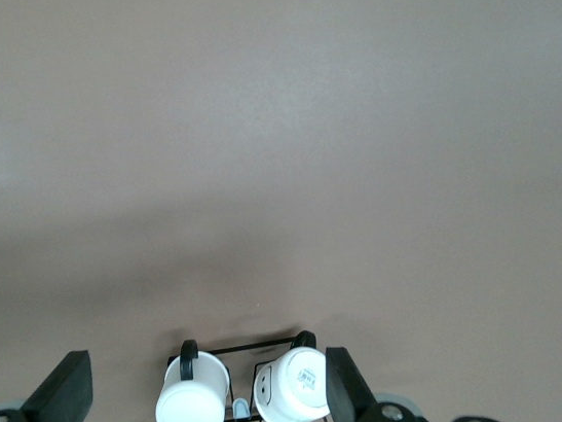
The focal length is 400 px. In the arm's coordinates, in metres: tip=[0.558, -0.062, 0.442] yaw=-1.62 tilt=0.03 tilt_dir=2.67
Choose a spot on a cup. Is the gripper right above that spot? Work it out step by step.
Cup: pixel (190, 405)
Spot straight below the gripper: (229, 207)
Gap right in the image ≈ -0.048 m
Gap up in the image ≈ -0.221 m
Image right, in the arm's axes = (cos(yaw), sin(yaw)) = (cos(-1.62), sin(-1.62)) = (-0.049, -0.999)
Image up, in the arm's axes = (-sin(yaw), cos(yaw)) = (0.999, -0.049)
Move = gap right · image right + gap up · image up = -0.048 · (-0.049, -0.999) + (-0.221) · (0.999, -0.049) = (-0.218, 0.059) m
New position = tip + move = (0.558, -0.062) + (-0.218, 0.059) = (0.340, -0.003) m
Distance to move = √((-0.218)² + 0.059²) = 0.226 m
Lined up (within 0.02 m)? 0.226 ≥ 0.02, so no
